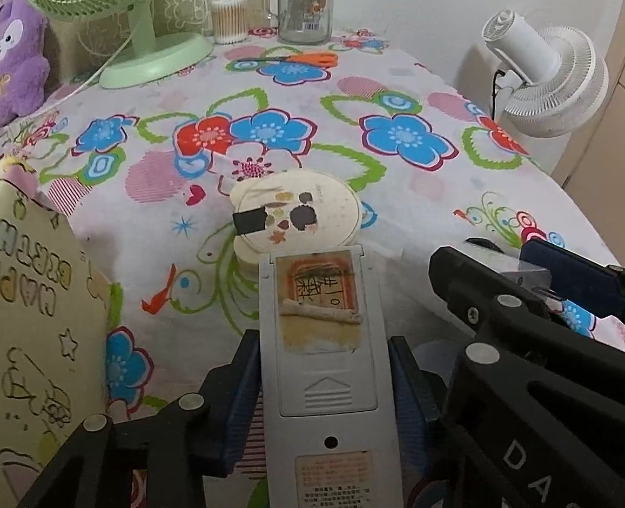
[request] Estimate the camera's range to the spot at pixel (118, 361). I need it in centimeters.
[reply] Its depth is about 13.9 centimeters.
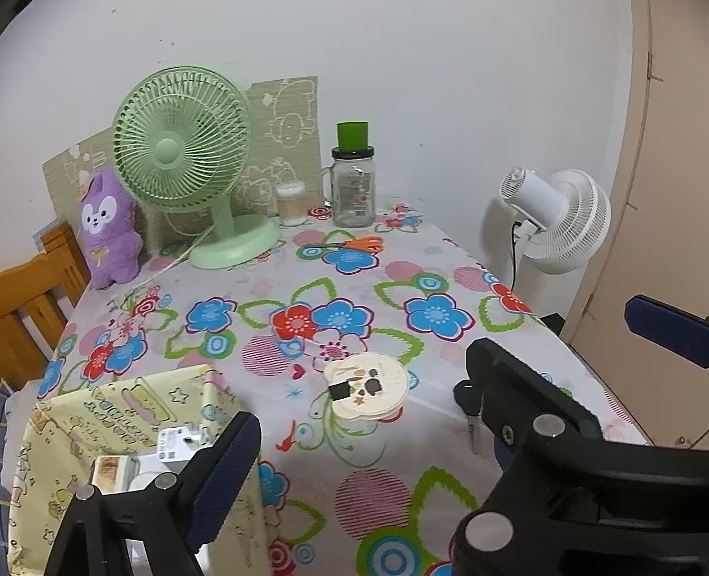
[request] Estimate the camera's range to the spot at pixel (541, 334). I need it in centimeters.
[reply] Its depth is about 32.5 centimeters.
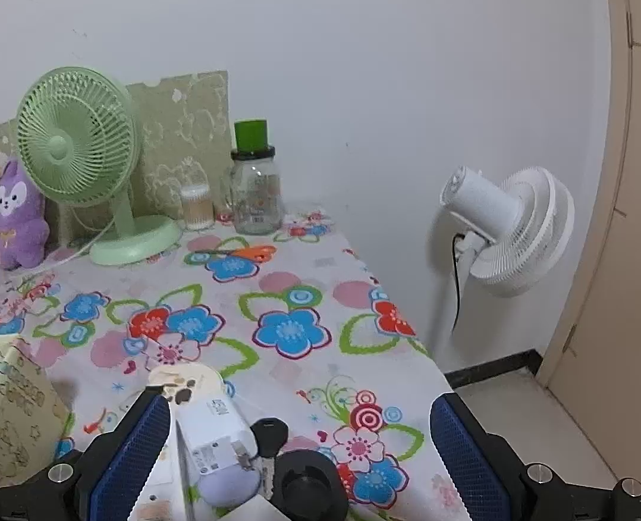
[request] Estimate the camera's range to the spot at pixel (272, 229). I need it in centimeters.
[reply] Its depth is about 60.2 centimeters.
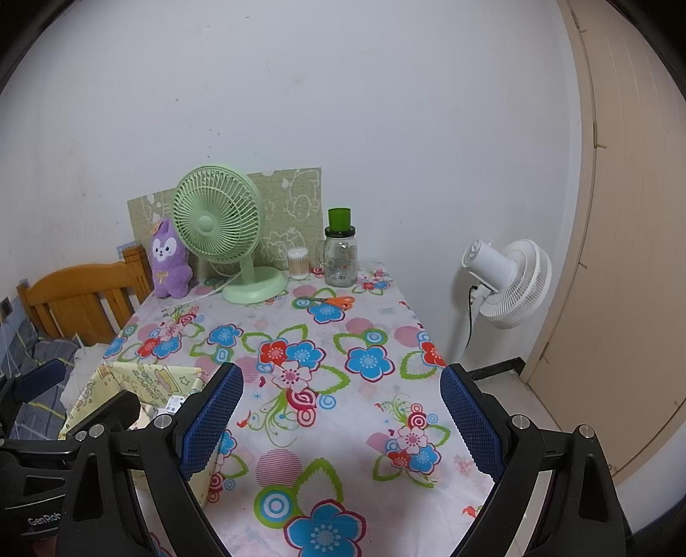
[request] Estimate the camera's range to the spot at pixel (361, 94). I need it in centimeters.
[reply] Its depth is about 53.8 centimeters.
